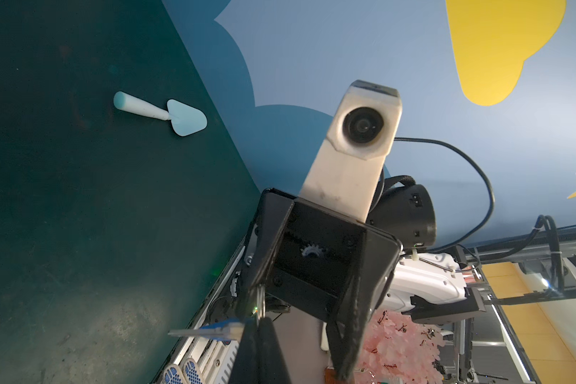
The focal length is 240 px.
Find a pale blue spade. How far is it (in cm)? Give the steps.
Position in the image: (189, 121)
Opposite edges: (116, 92), (203, 128)
Span in the image = sqrt((203 - 116)**2 + (128 - 92)**2) = 94 px
Physical span ~ 18.0 cm
Depth = focal length * physical span / span in the image = 240 * 18.0 / 94 = 46.0 cm
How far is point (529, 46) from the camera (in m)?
0.420
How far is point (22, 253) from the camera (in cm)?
25.6
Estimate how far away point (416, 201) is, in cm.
22.8
